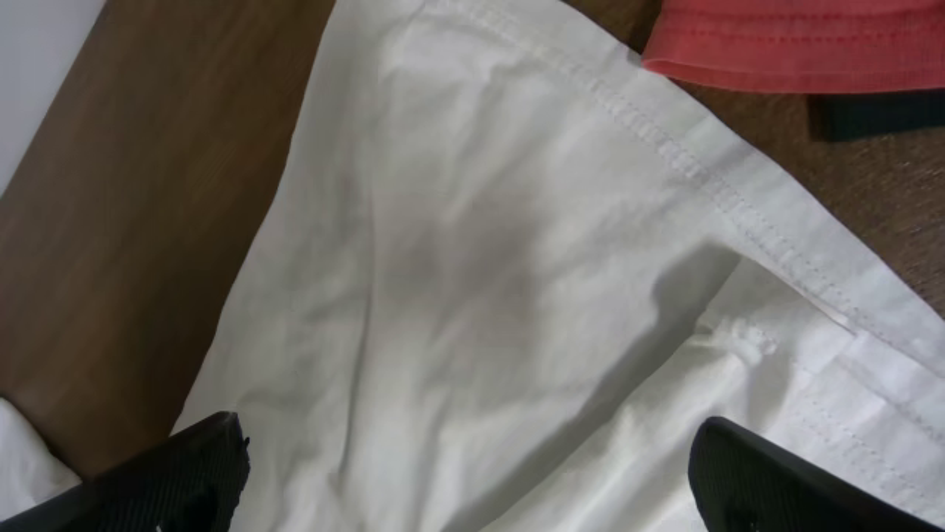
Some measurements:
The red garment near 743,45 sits 137 millimetres from the gripper's fingertips.
